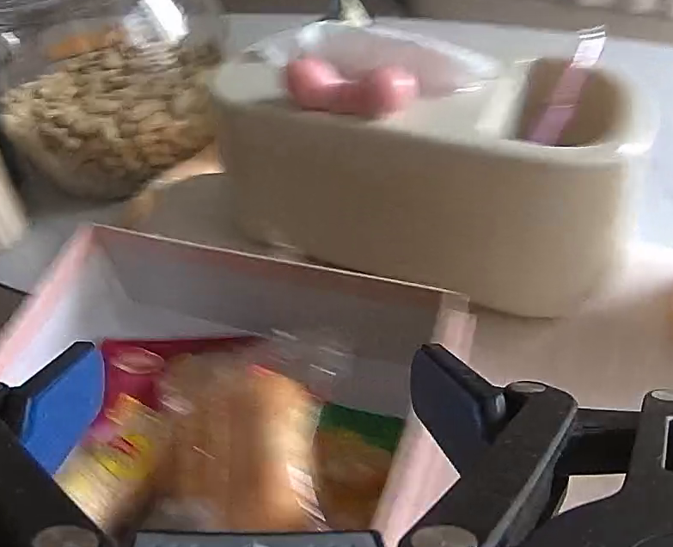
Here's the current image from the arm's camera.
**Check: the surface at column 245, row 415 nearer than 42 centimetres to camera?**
yes

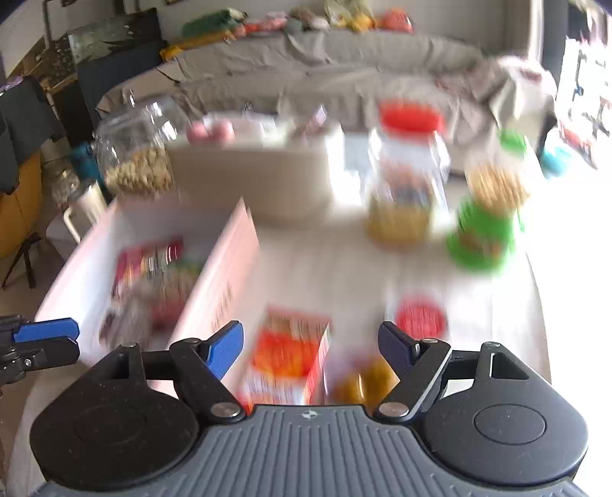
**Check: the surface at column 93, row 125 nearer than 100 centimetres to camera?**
no

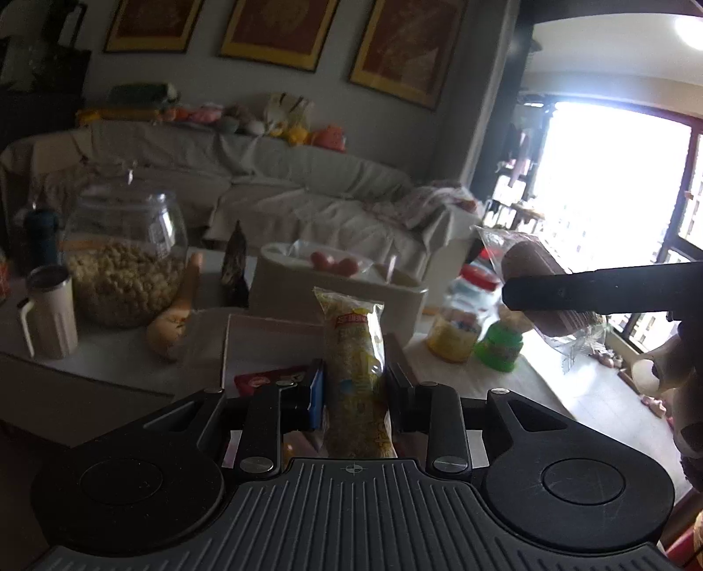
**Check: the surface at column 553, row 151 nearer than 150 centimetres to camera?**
no

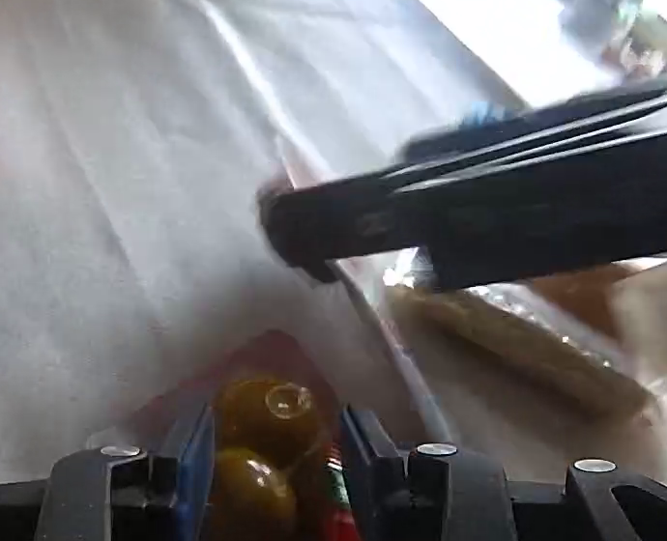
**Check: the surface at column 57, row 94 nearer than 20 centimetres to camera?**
no

